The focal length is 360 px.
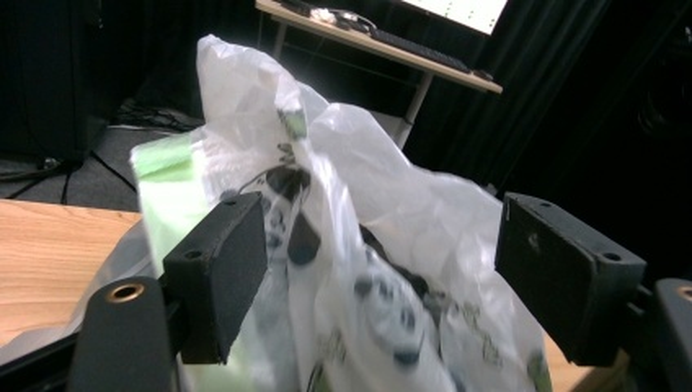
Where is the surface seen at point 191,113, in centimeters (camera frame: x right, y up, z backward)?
(-82.1, 44.3, -187.1)

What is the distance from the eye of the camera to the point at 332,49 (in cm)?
167.4

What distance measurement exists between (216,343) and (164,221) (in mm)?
93

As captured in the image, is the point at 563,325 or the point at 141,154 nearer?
the point at 563,325

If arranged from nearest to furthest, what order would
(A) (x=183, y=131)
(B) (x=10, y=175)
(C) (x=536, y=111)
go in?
1. (B) (x=10, y=175)
2. (A) (x=183, y=131)
3. (C) (x=536, y=111)

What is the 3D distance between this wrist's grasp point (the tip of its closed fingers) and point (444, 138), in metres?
2.208

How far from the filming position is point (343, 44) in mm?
1669

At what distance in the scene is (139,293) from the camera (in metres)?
0.062

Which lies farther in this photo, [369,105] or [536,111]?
[536,111]

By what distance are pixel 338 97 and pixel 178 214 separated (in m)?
1.757

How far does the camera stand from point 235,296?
79 mm

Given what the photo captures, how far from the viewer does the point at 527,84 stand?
2.098m

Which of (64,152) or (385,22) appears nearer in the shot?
(64,152)

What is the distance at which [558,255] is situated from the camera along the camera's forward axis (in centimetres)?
7.7

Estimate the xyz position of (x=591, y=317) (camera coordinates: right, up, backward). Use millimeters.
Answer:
(48, -24, -69)

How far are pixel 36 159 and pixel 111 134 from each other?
0.349 m

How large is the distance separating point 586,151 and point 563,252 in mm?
1432

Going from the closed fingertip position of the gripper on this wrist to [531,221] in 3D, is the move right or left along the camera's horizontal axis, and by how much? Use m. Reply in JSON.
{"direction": "right", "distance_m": 0.036}

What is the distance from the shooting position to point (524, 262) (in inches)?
3.52

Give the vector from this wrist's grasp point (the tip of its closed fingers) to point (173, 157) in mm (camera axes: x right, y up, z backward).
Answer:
(-94, 27, -59)

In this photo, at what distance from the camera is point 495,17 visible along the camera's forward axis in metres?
1.519

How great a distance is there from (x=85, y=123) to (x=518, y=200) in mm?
1476

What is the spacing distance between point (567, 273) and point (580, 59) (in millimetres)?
1333

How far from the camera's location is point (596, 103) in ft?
3.963

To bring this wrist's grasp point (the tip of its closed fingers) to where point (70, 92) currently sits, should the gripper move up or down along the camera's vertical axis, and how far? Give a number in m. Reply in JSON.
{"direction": "up", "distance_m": 0.335}

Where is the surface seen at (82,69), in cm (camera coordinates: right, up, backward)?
(-81.9, 39.5, -108.8)

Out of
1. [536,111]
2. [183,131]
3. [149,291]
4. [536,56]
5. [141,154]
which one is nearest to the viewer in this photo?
[149,291]
